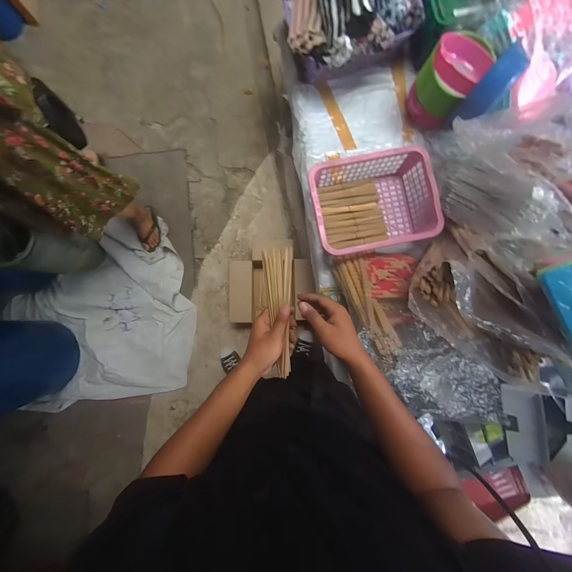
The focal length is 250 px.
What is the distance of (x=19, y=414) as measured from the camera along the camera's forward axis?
3.664ft

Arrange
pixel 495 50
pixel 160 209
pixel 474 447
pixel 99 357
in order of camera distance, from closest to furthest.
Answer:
pixel 474 447, pixel 495 50, pixel 99 357, pixel 160 209

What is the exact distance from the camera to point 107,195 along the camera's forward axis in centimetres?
87.1

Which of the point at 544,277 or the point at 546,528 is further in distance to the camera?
the point at 546,528

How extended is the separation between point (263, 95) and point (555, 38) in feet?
3.871

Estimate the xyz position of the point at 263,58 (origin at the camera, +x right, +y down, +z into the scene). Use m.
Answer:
(-0.128, -1.277, 1.398)

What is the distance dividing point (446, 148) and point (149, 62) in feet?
5.200

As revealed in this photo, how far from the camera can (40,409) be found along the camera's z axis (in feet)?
3.814

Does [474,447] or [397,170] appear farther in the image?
[397,170]

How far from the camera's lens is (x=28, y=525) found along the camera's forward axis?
3.706ft

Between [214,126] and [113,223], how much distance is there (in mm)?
750

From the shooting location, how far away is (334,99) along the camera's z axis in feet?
3.116

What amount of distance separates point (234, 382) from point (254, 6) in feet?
6.635

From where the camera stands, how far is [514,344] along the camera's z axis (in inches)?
19.33

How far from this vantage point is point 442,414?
1.887 feet

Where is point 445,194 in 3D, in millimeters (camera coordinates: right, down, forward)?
(510, -292, 794)

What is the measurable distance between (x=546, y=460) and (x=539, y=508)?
1.221 meters

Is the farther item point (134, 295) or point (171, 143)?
point (171, 143)

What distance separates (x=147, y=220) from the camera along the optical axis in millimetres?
1265

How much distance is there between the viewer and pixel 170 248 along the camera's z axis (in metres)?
1.297

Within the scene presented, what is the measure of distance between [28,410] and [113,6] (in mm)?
2148

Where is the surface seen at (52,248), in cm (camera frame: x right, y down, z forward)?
(-94.5, -15.3, 100.6)

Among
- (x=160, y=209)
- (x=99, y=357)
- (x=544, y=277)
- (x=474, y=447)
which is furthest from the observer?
(x=160, y=209)
